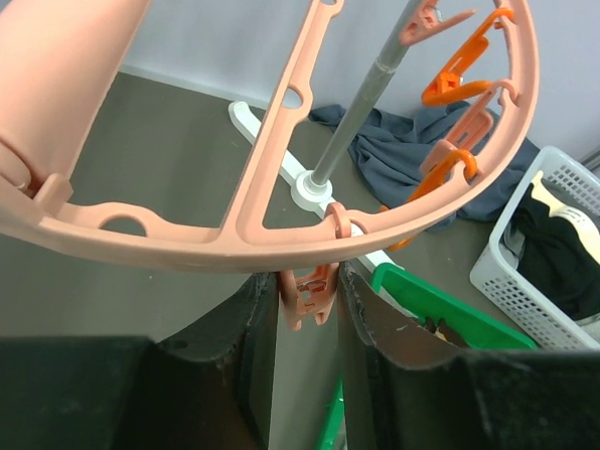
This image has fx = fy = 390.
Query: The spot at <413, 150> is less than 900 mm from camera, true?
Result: Yes
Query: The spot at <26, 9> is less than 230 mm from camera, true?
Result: Yes
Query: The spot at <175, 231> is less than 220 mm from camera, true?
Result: Yes
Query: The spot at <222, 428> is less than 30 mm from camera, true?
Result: No
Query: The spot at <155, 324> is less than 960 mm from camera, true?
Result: Yes
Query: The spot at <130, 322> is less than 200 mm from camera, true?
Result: No
